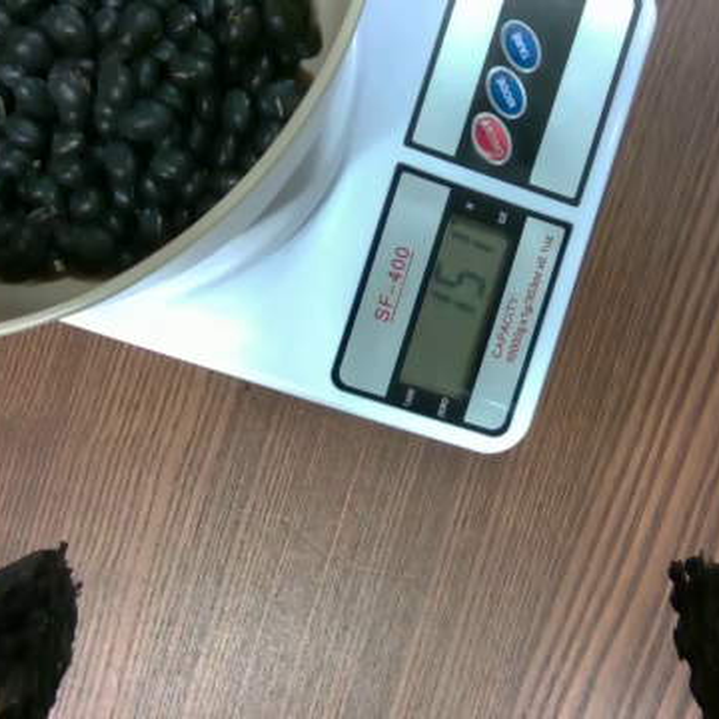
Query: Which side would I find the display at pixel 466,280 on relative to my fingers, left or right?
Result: right
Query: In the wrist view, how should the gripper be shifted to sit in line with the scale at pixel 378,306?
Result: left by 0.3 cm / up by 0.4 cm
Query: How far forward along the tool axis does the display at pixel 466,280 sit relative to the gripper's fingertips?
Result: 11.1 cm
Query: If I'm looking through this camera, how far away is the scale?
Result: 18.8 cm
